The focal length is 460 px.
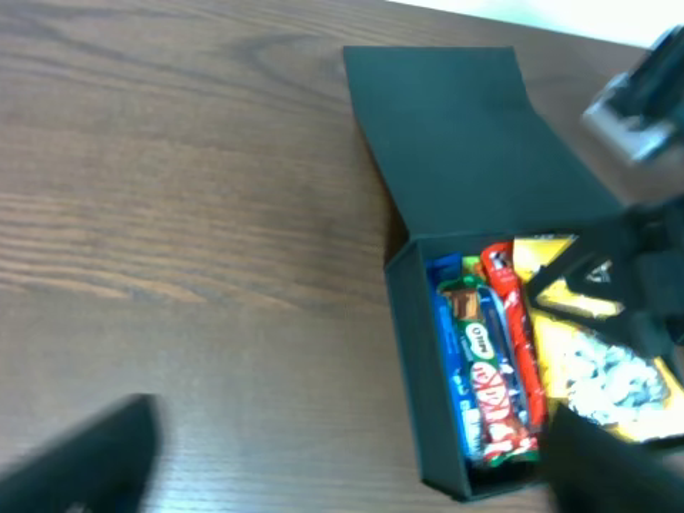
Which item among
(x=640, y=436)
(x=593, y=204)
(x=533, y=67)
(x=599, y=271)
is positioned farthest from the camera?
(x=533, y=67)

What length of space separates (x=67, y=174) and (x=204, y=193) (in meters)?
0.113

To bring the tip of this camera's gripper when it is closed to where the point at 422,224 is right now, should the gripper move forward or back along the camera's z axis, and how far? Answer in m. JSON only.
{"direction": "forward", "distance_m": 0.257}

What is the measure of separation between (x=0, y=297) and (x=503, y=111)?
494 millimetres

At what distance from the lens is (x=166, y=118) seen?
422 millimetres

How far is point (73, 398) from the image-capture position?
34.4cm

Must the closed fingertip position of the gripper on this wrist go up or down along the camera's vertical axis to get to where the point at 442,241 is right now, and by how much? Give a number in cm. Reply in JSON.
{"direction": "up", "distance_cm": 4.5}

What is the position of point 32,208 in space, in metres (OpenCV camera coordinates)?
(-0.253, -0.039, 0.378)

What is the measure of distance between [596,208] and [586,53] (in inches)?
9.89

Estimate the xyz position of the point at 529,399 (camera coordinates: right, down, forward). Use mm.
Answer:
(145, 110, 353)

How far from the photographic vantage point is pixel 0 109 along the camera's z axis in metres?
0.397

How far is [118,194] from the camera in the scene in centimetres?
39.4

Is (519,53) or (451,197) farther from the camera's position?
(519,53)

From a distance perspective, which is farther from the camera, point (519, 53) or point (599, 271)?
point (519, 53)

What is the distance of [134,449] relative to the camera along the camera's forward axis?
0.264 feet

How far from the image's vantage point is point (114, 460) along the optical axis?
0.242ft

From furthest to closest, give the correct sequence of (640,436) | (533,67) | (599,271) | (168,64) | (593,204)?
(533,67)
(168,64)
(593,204)
(640,436)
(599,271)

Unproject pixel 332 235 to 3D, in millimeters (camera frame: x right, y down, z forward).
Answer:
(-8, -19, 418)

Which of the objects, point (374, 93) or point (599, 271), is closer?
point (599, 271)

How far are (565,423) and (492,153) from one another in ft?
1.327

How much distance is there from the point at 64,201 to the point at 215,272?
0.452ft

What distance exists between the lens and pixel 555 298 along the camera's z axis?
33.2cm

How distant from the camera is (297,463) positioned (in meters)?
0.358

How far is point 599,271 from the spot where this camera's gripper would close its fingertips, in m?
0.240

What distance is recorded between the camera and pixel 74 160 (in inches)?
15.59

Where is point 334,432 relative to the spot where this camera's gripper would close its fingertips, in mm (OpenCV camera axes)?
(-6, 107, 274)
